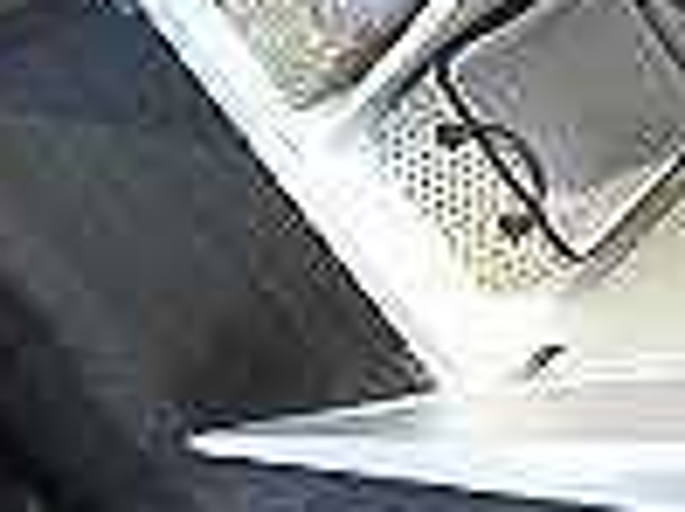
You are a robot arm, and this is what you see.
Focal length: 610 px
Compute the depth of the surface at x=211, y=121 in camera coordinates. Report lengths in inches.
33.9 in.
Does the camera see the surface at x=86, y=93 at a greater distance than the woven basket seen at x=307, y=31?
Yes.
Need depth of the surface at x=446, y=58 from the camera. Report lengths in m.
0.671 m.
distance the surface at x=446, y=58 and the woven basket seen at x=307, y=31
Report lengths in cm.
15.8 cm.
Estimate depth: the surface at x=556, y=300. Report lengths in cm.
91.3 cm.
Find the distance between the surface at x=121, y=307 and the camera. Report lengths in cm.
75.7 cm.
